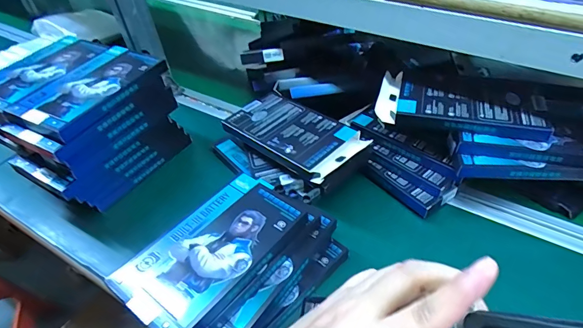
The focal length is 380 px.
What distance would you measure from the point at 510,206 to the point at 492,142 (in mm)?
113

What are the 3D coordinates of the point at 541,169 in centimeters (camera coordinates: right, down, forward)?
(27.4, 0.6, 39.1)

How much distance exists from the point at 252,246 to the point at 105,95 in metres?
0.268

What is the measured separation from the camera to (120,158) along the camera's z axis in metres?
0.504

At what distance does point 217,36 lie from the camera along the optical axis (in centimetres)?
151.8

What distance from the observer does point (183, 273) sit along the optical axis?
334 mm

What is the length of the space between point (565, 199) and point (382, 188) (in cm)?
21.7

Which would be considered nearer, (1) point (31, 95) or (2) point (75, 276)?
(1) point (31, 95)

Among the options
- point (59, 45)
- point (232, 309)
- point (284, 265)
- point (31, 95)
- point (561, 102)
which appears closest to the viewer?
point (232, 309)

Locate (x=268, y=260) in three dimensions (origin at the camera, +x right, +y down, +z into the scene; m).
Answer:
(-0.021, 0.090, 0.349)

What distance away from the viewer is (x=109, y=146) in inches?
18.92

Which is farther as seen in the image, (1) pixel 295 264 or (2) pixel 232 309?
(1) pixel 295 264

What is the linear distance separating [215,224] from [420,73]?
321 millimetres

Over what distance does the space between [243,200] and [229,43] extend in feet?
4.224

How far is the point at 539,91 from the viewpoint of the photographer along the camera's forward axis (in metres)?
0.426

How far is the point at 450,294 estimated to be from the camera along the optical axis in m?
0.175

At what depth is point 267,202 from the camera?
0.384m

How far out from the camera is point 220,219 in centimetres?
37.3

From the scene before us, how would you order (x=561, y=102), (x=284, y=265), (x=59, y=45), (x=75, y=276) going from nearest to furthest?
1. (x=284, y=265)
2. (x=561, y=102)
3. (x=59, y=45)
4. (x=75, y=276)

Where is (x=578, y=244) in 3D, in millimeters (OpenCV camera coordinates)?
(338, 95, 415)

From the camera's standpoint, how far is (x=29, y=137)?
0.475 m

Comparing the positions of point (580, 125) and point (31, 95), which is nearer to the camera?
point (580, 125)

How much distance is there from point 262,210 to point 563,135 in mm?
338
